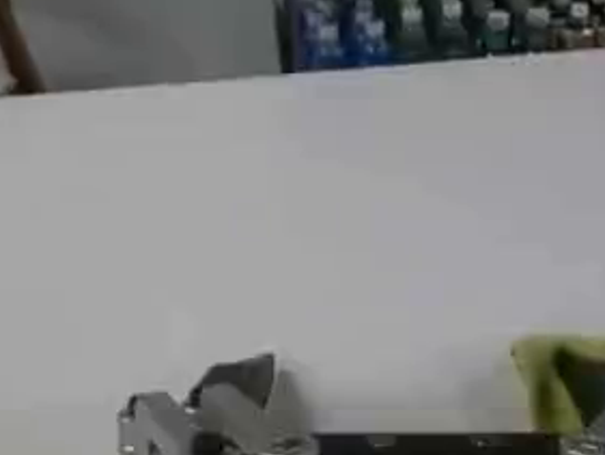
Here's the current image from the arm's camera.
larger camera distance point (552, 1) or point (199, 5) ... point (199, 5)
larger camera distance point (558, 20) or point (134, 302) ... point (558, 20)
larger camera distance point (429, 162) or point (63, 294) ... point (429, 162)
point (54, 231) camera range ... 0.317m
